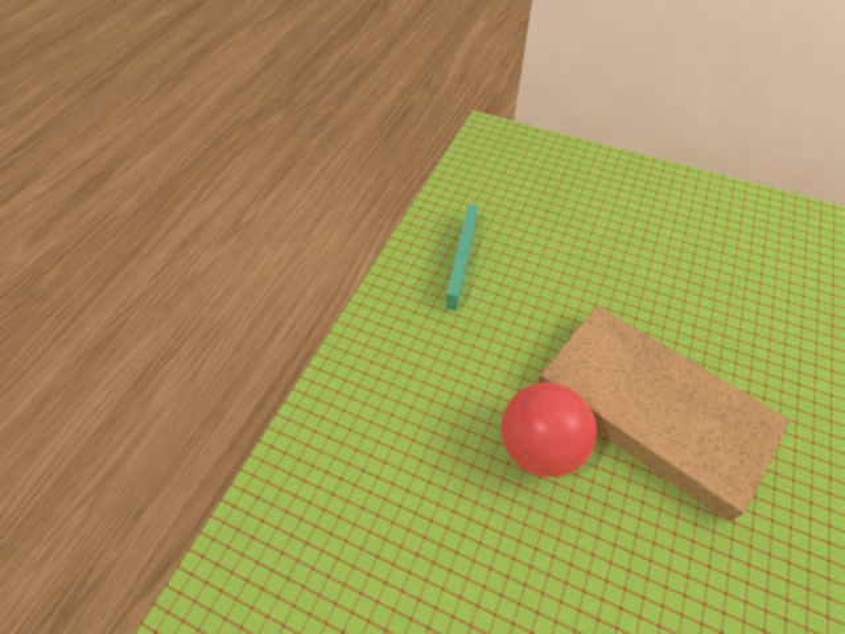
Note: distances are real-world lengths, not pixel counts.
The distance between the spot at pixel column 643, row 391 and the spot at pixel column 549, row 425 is 8.8 centimeters.
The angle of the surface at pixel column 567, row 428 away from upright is 66°.
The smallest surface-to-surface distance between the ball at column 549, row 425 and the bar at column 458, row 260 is 9.1 centimeters.
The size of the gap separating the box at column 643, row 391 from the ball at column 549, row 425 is 0.5 centimeters.
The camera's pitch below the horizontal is 56°.
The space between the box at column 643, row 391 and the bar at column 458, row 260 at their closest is 8.3 centimeters.
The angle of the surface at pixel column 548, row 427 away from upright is 67°.
